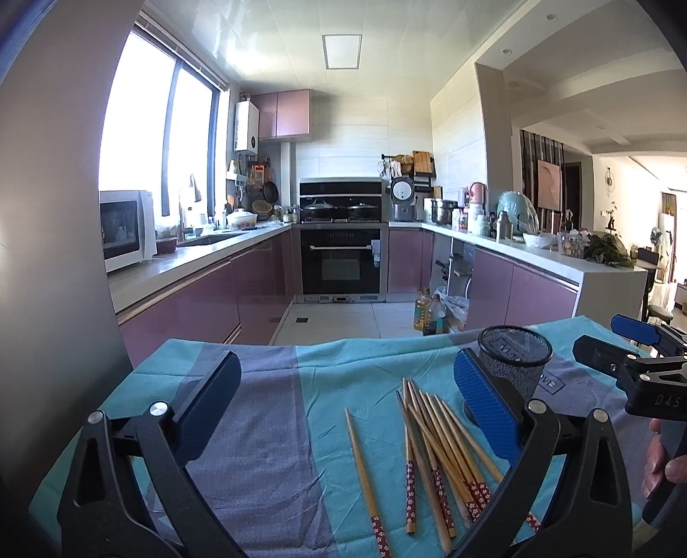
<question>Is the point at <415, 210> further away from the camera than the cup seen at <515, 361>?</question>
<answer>Yes.</answer>
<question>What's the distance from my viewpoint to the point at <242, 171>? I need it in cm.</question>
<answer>227.5 centimeters.</answer>
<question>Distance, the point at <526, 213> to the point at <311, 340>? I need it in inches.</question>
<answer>68.0 inches.</answer>
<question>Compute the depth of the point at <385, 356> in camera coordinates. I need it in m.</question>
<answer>0.355 meters.</answer>
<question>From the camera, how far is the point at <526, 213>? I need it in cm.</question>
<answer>141.6 centimeters.</answer>
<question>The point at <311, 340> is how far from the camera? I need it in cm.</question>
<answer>183.6 centimeters.</answer>
